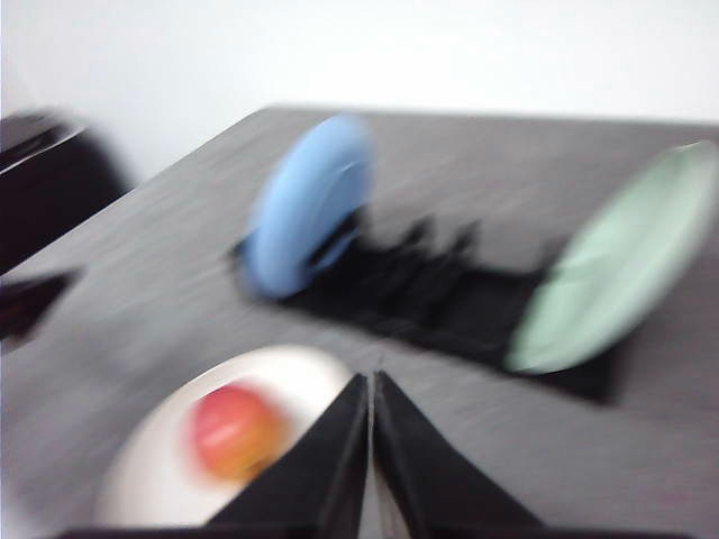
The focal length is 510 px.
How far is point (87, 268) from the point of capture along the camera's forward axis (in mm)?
747

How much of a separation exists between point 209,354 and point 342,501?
508 millimetres

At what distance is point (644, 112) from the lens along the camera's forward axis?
0.708 m

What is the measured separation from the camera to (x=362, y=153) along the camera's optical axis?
1.762 feet

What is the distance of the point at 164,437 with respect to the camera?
45.9cm

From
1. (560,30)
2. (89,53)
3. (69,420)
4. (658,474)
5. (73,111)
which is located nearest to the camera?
(658,474)

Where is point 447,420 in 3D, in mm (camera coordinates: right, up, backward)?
(65, -127, -424)

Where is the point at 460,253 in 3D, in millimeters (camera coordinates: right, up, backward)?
(95, 16, -529)

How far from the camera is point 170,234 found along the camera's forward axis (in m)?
0.771

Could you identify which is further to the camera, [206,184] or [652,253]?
[206,184]

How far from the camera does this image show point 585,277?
46.1 cm

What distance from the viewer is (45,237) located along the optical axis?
161.7cm

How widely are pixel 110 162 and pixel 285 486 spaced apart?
6.276ft

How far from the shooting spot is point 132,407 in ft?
1.690

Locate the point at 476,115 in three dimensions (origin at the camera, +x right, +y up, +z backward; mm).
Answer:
(178, 254, -844)

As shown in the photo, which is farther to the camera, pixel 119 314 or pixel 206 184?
pixel 206 184

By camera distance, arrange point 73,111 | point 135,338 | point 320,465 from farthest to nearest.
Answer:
point 73,111 > point 135,338 > point 320,465

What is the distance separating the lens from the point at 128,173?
171.7 centimetres

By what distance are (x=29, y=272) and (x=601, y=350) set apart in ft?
2.613

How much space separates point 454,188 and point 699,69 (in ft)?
1.094

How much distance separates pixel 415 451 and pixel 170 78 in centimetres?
138.1

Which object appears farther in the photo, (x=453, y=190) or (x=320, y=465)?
(x=453, y=190)

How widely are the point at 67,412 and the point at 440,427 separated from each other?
1.271 ft
